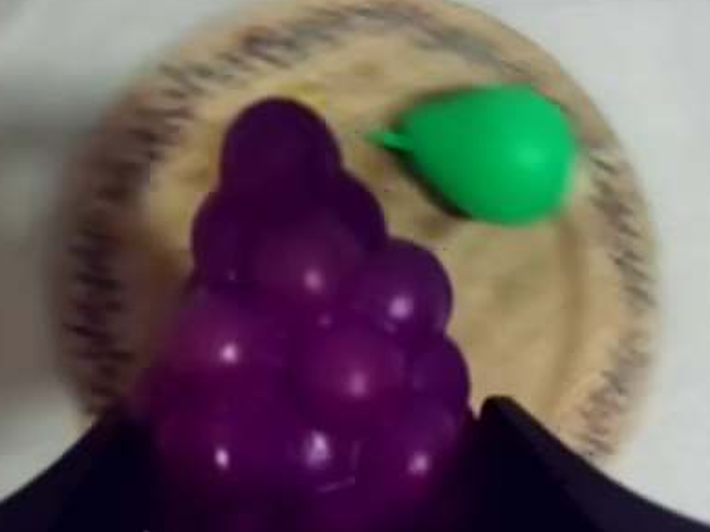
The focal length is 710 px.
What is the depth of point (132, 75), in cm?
35.5
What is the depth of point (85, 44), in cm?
35.1
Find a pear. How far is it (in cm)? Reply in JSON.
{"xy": [489, 152], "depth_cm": 33.2}
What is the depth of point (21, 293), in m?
0.349
